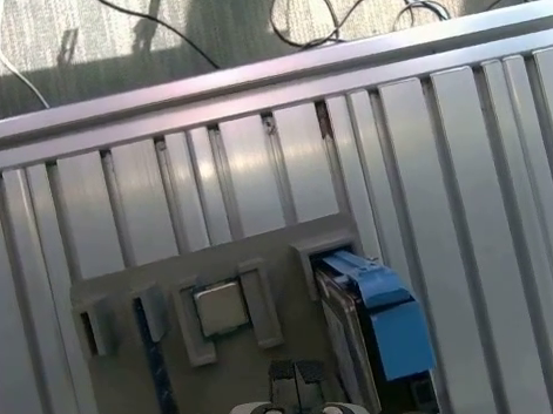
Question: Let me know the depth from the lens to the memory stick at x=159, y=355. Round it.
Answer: Roughly 32 cm.

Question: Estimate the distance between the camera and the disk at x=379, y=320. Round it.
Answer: Roughly 18 cm.

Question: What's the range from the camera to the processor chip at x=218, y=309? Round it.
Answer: Roughly 32 cm.

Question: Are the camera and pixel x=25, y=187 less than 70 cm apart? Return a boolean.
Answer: True

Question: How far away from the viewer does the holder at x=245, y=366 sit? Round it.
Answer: Roughly 32 cm.

